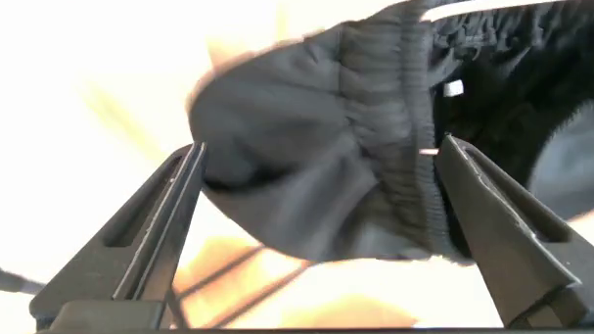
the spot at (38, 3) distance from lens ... 45.1 centimetres.
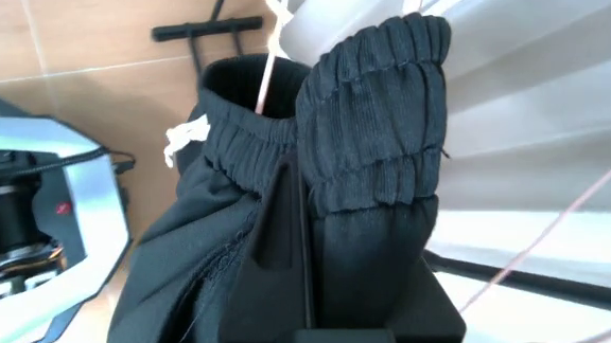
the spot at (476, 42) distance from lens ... 64.4 centimetres.
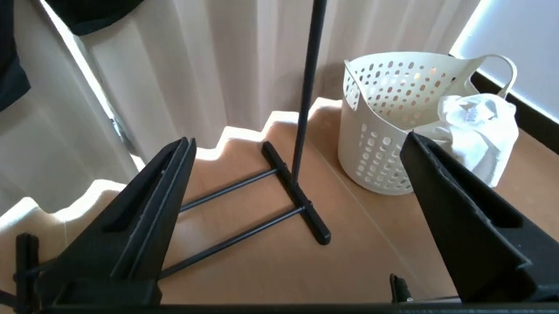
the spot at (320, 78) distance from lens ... 104.3 centimetres.
